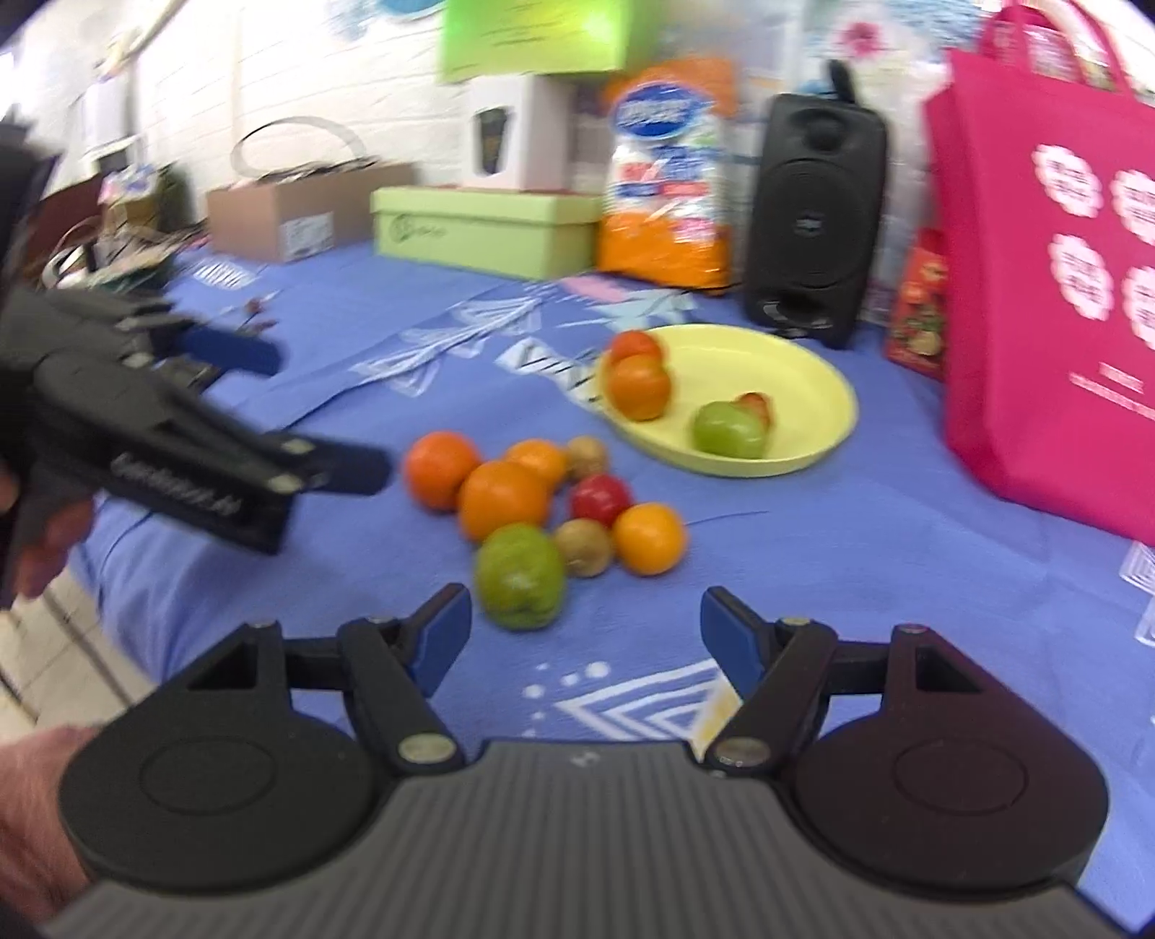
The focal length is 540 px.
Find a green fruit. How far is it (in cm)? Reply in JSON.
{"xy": [519, 568], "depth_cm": 19.8}
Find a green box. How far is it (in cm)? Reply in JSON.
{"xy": [495, 232], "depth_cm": 54.5}
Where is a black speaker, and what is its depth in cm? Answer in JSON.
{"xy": [824, 151], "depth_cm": 38.2}
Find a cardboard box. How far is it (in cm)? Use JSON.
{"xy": [294, 219], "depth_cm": 60.6}
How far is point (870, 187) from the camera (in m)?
0.371
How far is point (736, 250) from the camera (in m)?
0.552
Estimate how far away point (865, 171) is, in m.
0.368
